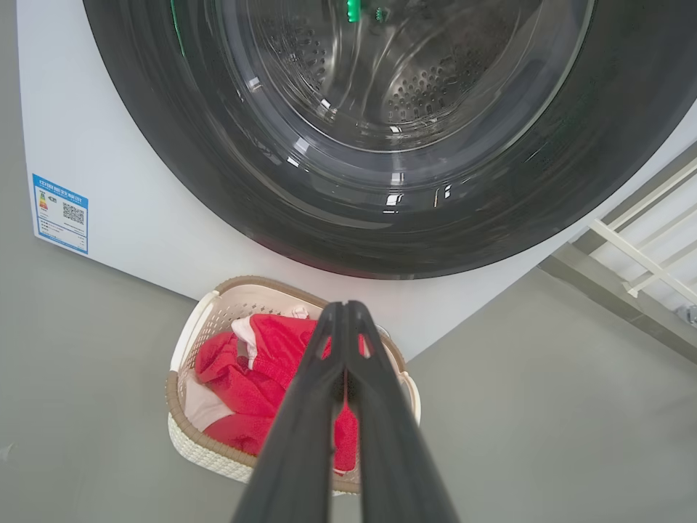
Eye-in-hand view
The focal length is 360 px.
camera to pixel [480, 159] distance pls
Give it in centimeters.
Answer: 38.0 cm
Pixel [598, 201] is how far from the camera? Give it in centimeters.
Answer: 35.3 cm
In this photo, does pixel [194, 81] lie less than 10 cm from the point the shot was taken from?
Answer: no
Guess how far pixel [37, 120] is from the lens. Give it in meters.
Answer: 0.394 m
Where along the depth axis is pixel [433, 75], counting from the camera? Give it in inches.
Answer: 14.3 in
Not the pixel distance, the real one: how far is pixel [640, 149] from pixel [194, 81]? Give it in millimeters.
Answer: 410 mm
